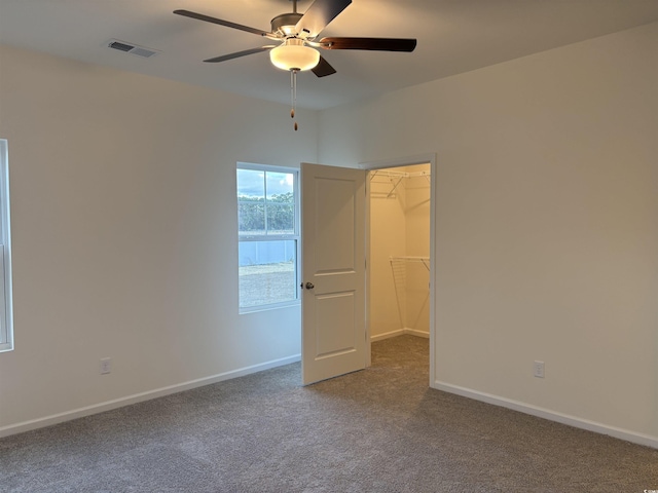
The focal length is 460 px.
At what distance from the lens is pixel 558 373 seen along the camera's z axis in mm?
3318

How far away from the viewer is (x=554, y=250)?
3.32 meters

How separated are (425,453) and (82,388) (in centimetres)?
255

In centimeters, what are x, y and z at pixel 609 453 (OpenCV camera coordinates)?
(173, 128, 283)

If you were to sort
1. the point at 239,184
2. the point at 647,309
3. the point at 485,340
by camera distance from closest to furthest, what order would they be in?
the point at 647,309, the point at 485,340, the point at 239,184

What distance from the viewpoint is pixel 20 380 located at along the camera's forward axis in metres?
3.20

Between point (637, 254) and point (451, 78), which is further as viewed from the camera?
point (451, 78)

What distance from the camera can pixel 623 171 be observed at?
299 cm

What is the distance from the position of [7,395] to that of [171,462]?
1334 mm

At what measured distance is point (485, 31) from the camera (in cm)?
291

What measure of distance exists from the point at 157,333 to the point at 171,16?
8.05 feet

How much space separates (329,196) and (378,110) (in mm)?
971

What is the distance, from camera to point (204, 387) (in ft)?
13.4

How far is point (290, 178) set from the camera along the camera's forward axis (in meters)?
4.94

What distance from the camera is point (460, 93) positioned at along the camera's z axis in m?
3.79

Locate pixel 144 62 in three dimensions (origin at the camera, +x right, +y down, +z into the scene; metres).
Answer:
(-1.39, -1.39, 3.46)

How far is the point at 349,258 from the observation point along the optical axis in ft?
14.7

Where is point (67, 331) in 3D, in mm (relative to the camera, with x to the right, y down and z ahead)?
(-1940, 629, 3400)

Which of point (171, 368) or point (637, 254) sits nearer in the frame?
point (637, 254)

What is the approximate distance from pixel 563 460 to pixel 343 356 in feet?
6.94

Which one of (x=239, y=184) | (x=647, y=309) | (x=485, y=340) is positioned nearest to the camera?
(x=647, y=309)

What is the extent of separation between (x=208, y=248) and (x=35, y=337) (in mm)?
1482

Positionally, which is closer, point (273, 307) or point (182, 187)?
point (182, 187)
